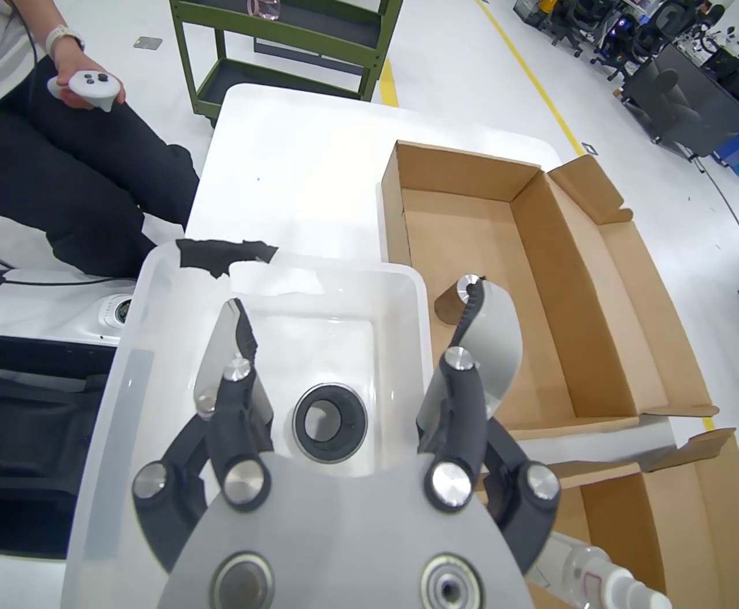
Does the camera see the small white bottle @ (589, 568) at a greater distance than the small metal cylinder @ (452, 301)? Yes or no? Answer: no
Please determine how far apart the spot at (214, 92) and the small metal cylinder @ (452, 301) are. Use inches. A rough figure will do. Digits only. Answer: 52
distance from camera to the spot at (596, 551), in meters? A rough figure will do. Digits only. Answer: 0.15
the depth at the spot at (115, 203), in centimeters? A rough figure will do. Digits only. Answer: 43
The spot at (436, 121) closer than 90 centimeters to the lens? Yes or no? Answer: yes
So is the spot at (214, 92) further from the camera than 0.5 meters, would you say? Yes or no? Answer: yes
